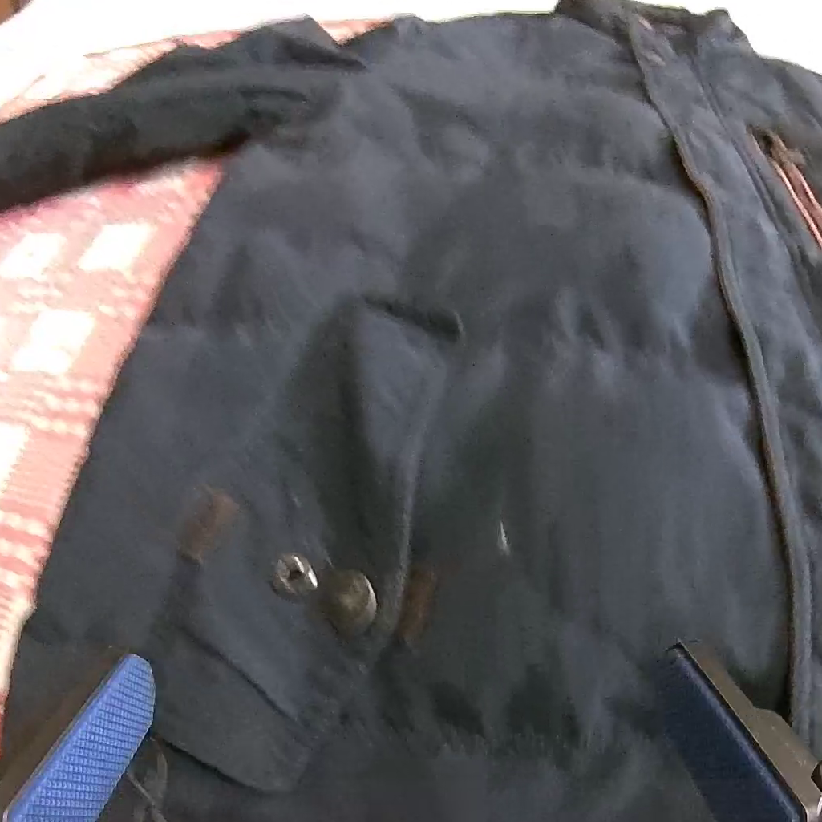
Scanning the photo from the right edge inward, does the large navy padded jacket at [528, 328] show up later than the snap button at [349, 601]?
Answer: no
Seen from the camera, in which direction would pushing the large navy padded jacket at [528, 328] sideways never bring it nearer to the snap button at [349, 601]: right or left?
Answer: right
